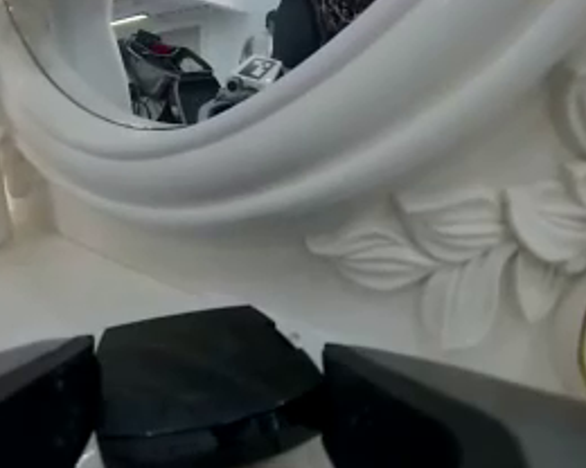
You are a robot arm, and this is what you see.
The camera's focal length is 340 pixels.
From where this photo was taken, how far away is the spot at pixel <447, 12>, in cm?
About 8.5 centimetres.
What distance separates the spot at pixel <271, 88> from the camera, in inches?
The depth is 4.7 inches.
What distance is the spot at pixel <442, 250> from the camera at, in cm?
Roughly 12.6 centimetres.
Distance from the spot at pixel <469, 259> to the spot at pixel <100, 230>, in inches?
About 8.6 inches, straight-line.
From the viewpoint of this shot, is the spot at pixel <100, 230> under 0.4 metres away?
Yes
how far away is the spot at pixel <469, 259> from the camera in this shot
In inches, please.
4.8 inches or so.
